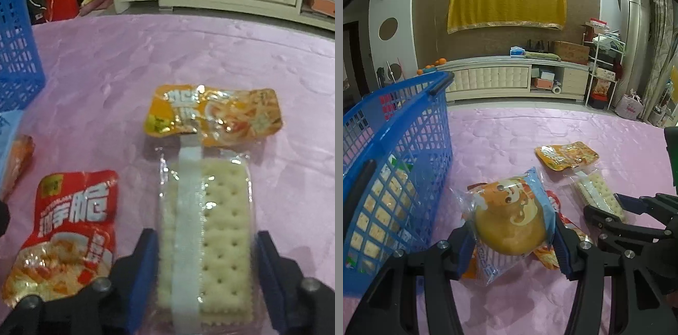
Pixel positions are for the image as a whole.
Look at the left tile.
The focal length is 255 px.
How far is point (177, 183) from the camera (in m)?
0.13
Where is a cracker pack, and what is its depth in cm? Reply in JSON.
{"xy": [208, 234], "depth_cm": 11.8}
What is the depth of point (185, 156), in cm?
14.4
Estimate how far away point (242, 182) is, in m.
0.13
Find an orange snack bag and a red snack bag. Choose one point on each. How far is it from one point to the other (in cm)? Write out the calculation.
Orange snack bag: pixel (216, 118), depth ≈ 15.9 cm
Red snack bag: pixel (67, 238), depth ≈ 11.9 cm
Offset across the image ≈ 10.7 cm
Depth offset = 15.9 - 11.9 = 4.0 cm
Total distance = √(offset across the image² + depth offset²) = √(10.7² + 4.0²) = 11.4 cm
